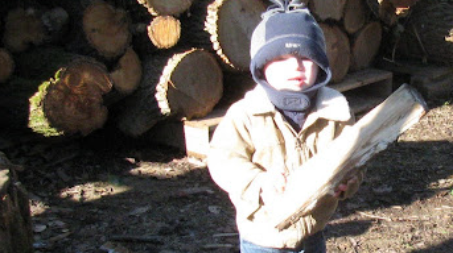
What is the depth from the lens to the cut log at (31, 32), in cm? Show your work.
Edges: (3, 28), (67, 28)
Actual size across the view ≈ 32.5 cm
Apparent size = 67 - 3 = 64 px
Focal length ≈ 930 px
Depth = focal length × actual size / apparent size = 930 × 32.5 / 64 = 472.3 cm
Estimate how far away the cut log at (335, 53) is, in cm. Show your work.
Edges: (326, 22), (339, 82)
Actual size across the view ≈ 36.0 cm
Apparent size = √((339 - 326)² + (82 - 22)²) = 61 px
Depth = focal length × actual size / apparent size = 930 × 36.0 / 61 = 548.9 cm
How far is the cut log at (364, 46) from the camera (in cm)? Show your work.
Edges: (368, 22), (367, 68)
Actual size across the view ≈ 28.1 cm
Apparent size = √((368 - 367)² + (68 - 22)²) = 46 px
Depth = focal length × actual size / apparent size = 930 × 28.1 / 46 = 568.1 cm
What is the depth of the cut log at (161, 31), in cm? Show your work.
Edges: (136, 32), (181, 32)
Actual size across the view ≈ 23.5 cm
Apparent size = 181 - 136 = 45 px
Depth = focal length × actual size / apparent size = 930 × 23.5 / 45 = 485.7 cm
